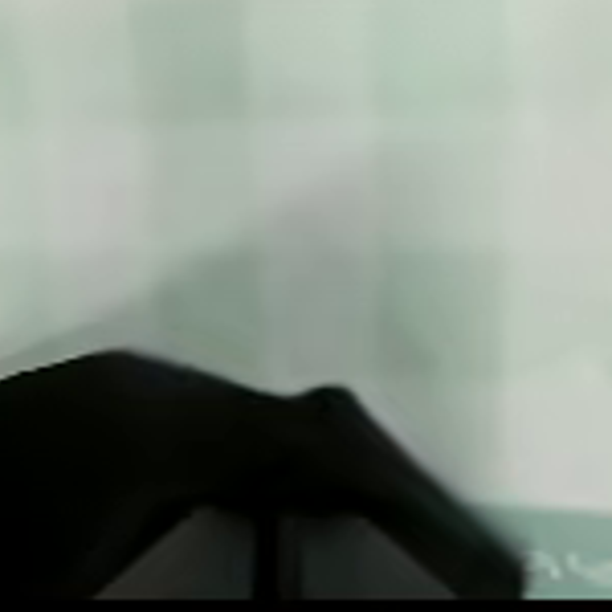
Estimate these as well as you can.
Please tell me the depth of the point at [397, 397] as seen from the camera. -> Maybe 311 millimeters.
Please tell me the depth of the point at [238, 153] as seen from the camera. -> Maybe 303 millimeters.
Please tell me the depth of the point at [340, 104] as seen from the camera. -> Maybe 290 millimeters.
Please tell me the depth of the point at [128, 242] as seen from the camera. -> Maybe 322 millimeters.
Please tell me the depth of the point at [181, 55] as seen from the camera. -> Maybe 299 millimeters.
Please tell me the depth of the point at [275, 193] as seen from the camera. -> Maybe 304 millimeters.
